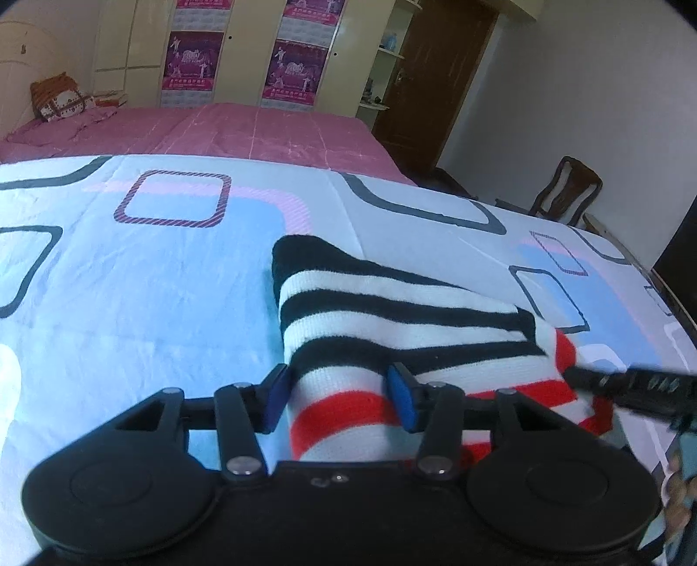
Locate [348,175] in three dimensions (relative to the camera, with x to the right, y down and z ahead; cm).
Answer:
(1.1, -16.6, 42.7)

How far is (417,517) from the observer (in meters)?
0.046

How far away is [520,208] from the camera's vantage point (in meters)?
2.130

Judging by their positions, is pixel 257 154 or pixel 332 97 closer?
pixel 257 154

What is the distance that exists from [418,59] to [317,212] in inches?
120.05

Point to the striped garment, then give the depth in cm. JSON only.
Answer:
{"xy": [392, 331], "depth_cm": 16.8}

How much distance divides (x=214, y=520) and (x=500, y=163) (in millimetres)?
3120

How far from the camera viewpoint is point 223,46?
1.642 m

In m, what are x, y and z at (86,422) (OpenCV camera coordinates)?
(-0.129, 0.064, 0.117)

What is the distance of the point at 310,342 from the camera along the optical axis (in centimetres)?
14.6

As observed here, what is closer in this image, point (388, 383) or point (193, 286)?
point (388, 383)

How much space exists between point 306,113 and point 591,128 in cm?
201.0

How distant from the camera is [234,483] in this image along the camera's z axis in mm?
54

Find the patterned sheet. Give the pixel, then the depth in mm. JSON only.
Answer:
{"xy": [131, 283], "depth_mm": 192}

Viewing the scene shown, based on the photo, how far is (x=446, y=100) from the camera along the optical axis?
9.041 ft

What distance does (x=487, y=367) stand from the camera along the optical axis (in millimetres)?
168

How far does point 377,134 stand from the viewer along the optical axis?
9.388 feet

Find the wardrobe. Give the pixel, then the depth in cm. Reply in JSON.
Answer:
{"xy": [244, 48], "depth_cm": 169.9}

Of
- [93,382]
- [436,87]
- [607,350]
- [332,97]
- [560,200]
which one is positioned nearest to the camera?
[93,382]

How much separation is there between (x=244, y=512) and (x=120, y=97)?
2566 mm
